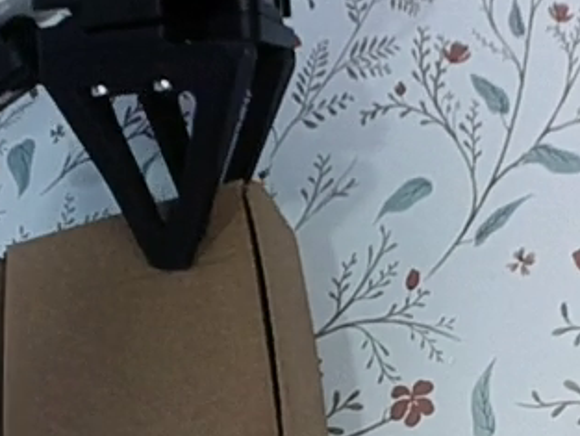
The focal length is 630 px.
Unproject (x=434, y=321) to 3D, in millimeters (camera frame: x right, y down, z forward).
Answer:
(57, 40, 242)

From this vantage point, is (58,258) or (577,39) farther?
(577,39)

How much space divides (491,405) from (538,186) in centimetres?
8.9

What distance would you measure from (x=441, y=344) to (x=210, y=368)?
95 mm

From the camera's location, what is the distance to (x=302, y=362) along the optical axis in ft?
0.715

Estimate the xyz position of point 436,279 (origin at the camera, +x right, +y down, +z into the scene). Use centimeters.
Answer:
(5.9, 2.4, 24.7)

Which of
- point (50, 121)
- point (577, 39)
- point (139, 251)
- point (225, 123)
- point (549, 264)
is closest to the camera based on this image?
point (225, 123)

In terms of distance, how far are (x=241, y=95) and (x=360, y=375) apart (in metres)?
0.120

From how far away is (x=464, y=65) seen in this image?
0.903 ft

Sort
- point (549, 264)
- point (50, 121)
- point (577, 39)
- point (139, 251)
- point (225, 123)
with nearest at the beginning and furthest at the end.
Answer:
point (225, 123) → point (139, 251) → point (549, 264) → point (577, 39) → point (50, 121)

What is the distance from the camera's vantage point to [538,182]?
0.819 ft

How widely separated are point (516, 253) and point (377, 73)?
0.102 metres

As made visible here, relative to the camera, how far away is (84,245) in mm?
222

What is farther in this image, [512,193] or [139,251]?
[512,193]

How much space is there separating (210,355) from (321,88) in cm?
14.5

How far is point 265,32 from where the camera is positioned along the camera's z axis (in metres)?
0.198

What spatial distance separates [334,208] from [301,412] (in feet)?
0.319

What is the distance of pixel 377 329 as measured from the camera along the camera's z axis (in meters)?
0.246

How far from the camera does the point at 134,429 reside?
0.191 m

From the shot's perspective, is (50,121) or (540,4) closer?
(540,4)

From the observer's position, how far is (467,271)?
24.5 cm

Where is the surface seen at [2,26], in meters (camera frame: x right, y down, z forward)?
(-0.105, -0.072, 0.211)

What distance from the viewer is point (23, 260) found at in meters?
0.226
